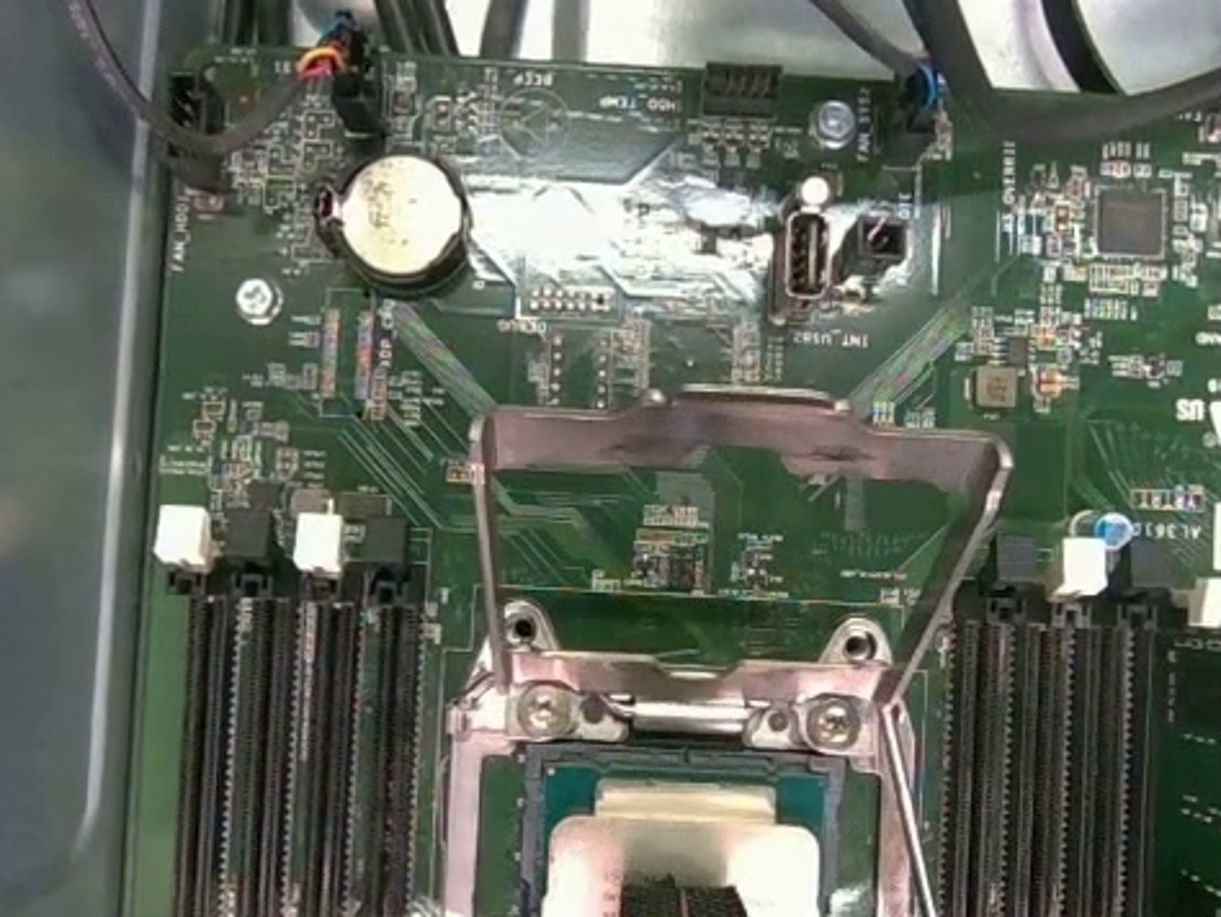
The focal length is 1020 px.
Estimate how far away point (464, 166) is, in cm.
17.3
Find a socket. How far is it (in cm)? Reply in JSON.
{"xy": [488, 859], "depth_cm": 16.6}
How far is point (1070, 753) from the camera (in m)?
0.167
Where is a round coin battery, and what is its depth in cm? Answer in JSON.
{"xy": [395, 220], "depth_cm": 16.6}
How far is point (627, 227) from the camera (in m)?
0.173
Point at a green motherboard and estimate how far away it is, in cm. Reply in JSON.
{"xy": [570, 297], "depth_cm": 17.2}
